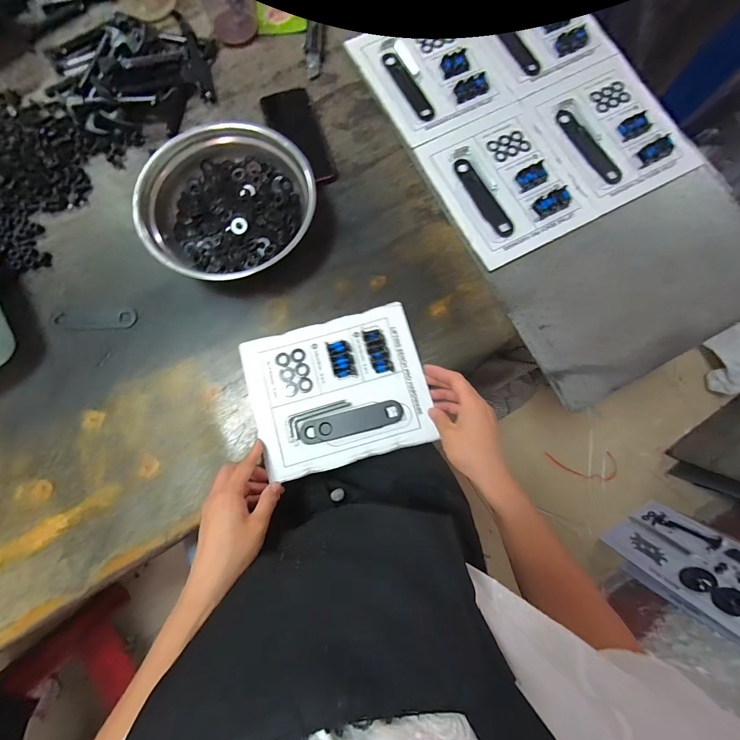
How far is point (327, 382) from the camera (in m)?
0.419
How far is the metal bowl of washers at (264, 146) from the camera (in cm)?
44.1
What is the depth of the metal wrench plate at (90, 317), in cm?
44.6
